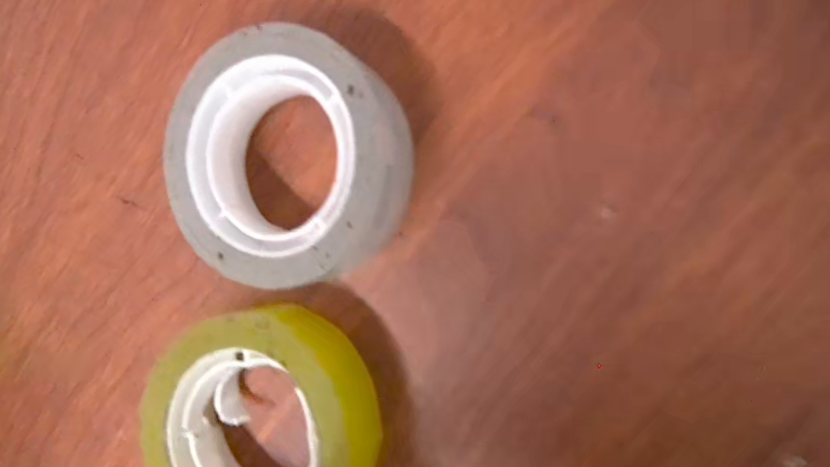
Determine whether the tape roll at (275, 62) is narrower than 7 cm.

yes

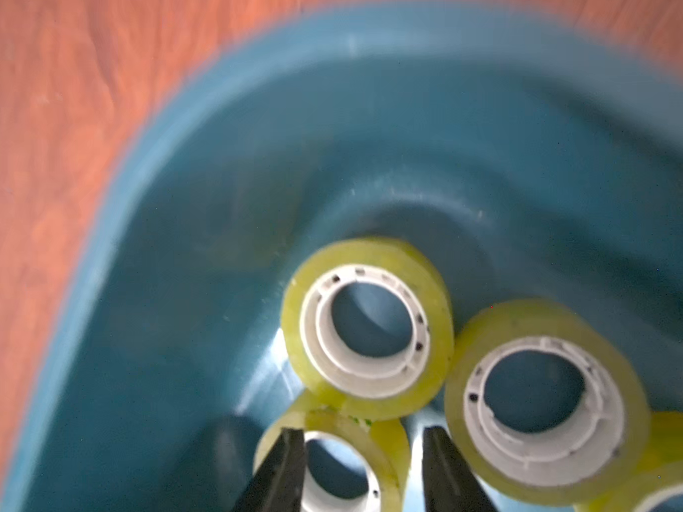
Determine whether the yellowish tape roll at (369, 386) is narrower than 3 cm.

no

